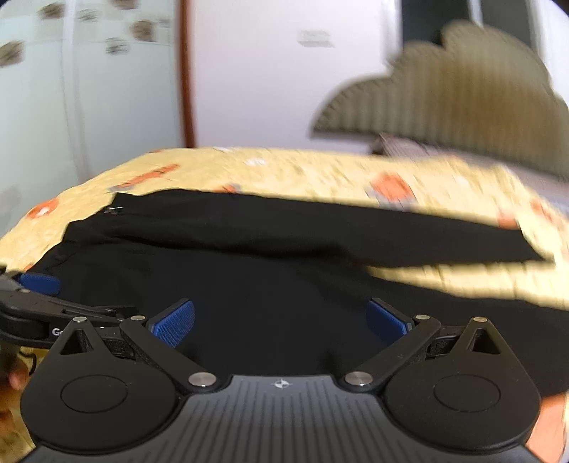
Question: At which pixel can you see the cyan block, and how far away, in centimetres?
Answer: Not in the image.

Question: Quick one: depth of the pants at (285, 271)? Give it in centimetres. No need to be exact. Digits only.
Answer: 24

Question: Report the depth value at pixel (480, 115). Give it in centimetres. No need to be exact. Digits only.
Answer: 101

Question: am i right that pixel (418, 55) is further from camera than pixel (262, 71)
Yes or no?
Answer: No.

